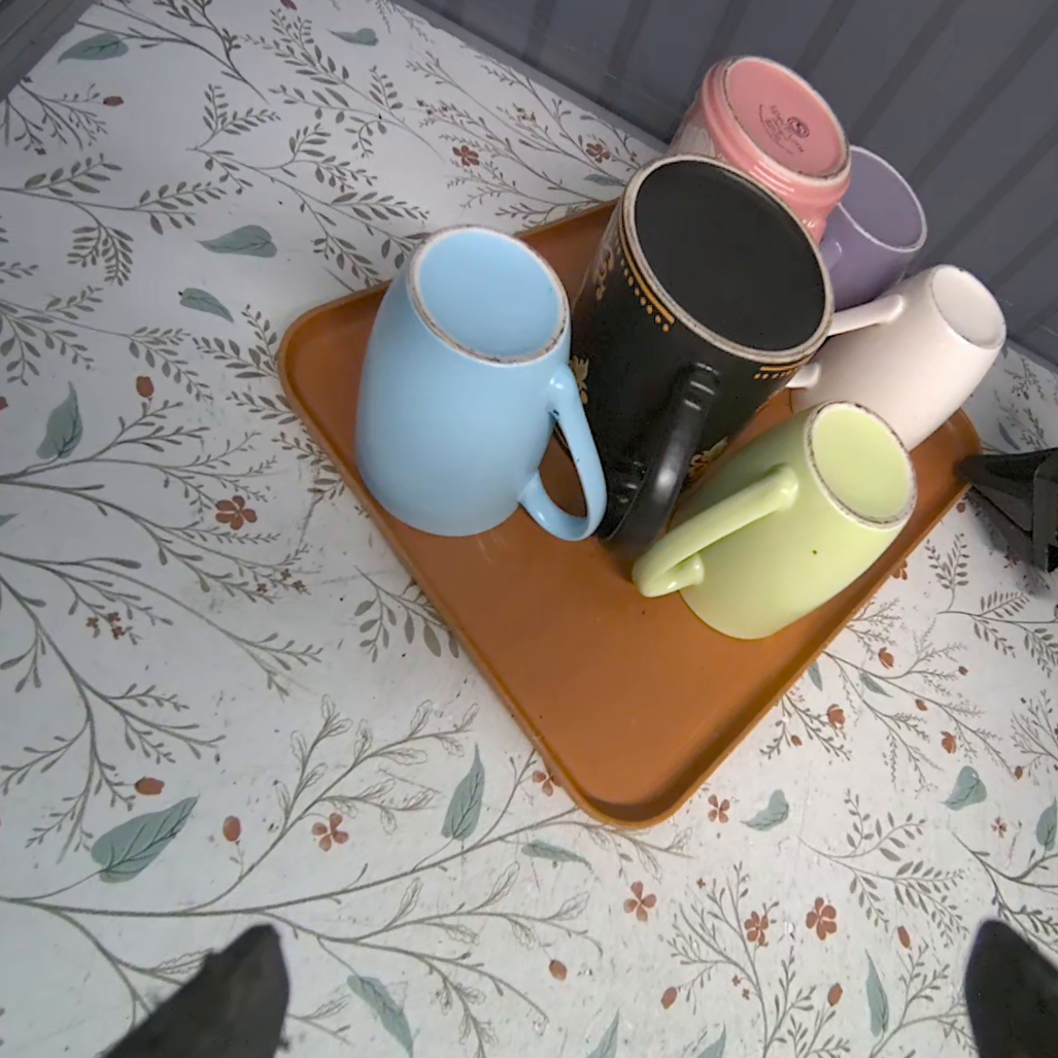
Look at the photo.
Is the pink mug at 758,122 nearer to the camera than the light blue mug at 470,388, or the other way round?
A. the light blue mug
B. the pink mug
A.
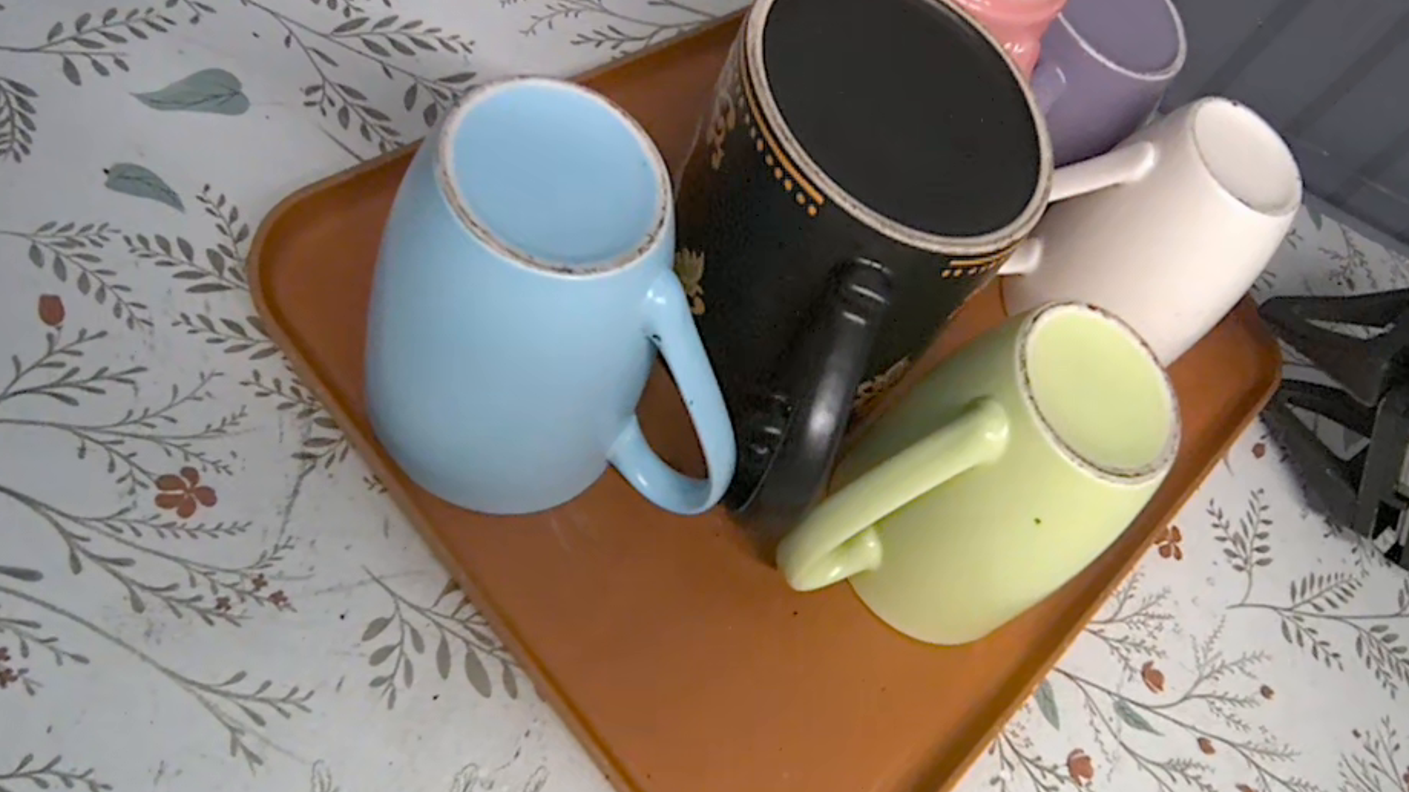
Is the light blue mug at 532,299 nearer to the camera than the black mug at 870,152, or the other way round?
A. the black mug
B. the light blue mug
B.
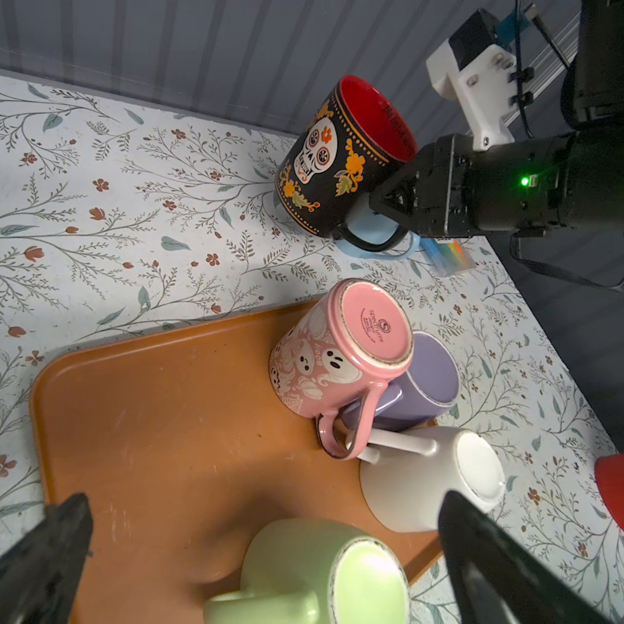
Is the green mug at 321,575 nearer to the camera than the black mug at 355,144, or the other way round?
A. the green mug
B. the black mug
A.
